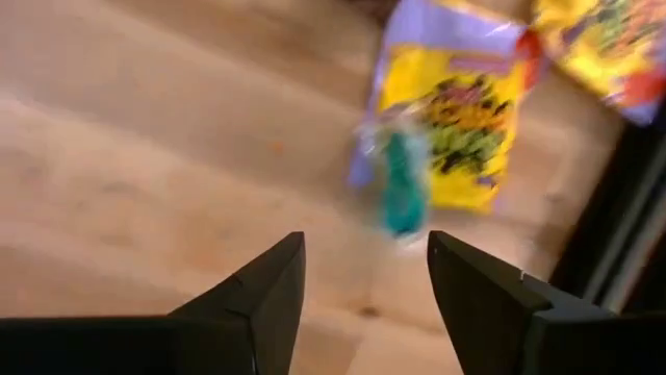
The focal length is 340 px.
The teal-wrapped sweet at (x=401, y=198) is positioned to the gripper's right.
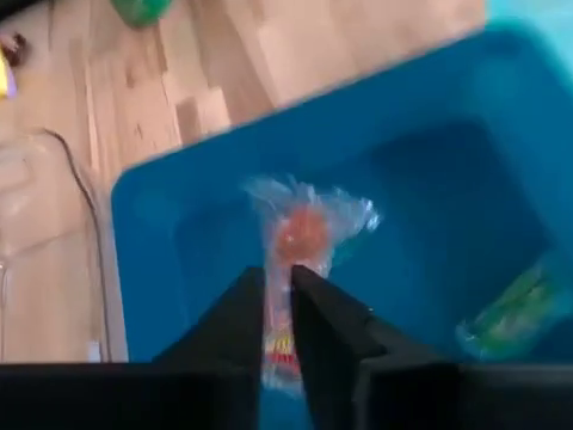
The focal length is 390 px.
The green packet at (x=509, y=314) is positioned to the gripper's right.
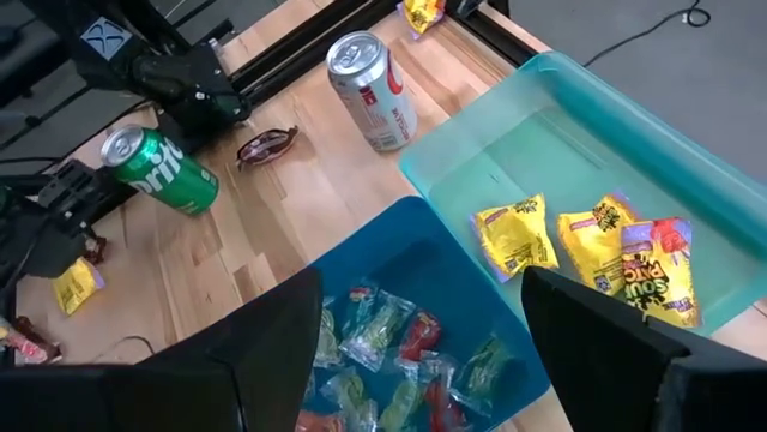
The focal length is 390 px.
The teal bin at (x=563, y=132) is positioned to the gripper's right.
